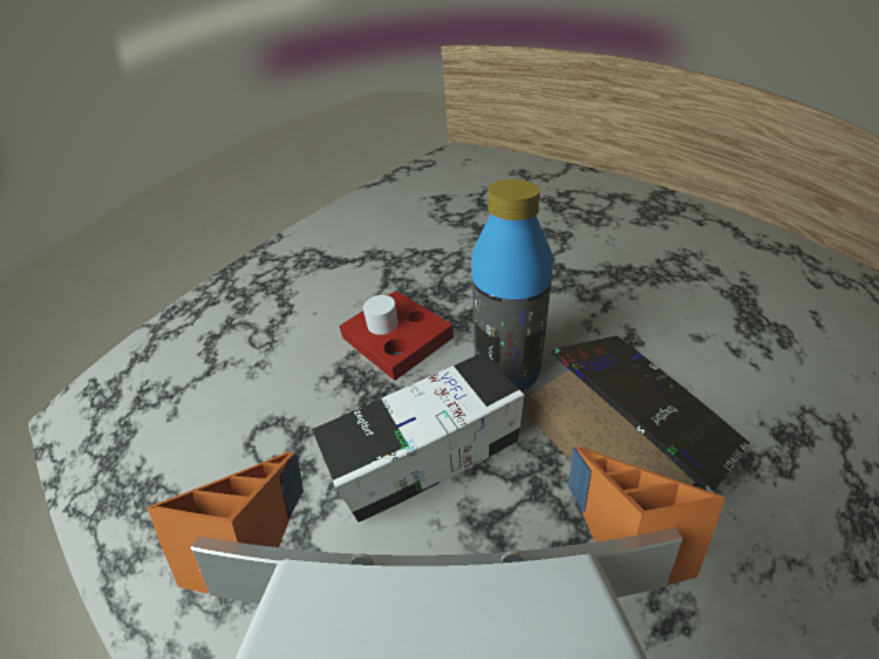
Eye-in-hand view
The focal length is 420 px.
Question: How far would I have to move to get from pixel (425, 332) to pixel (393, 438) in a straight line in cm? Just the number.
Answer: 13.1

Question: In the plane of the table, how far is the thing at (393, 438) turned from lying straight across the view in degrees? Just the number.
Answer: 29

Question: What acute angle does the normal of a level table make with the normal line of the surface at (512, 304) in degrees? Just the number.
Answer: 90

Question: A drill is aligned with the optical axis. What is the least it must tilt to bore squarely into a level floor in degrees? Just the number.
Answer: 48

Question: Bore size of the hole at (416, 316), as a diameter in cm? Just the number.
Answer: 1.5

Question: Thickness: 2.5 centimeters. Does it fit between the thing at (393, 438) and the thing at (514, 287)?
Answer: no

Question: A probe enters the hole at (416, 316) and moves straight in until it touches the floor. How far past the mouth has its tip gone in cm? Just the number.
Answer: 0.8

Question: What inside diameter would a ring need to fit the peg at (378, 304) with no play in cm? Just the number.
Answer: 2.6

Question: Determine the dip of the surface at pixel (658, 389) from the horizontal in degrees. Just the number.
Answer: 22

